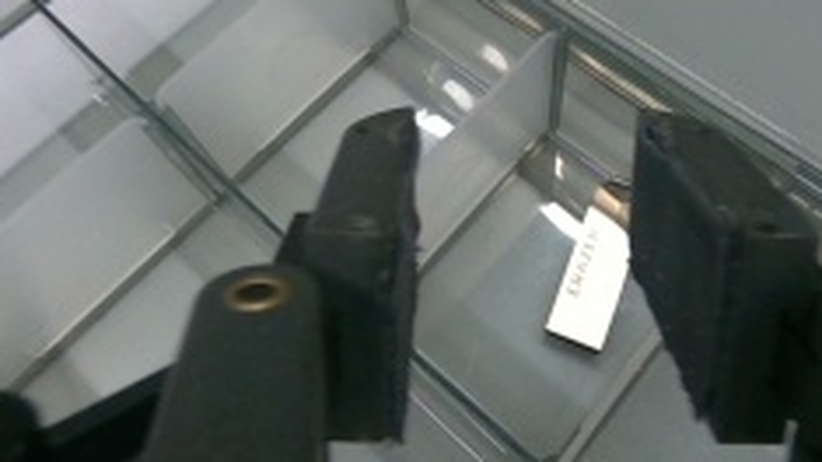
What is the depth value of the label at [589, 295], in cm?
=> 15.9cm
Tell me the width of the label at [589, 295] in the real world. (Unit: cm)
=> 1.2cm
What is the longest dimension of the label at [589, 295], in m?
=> 0.027m
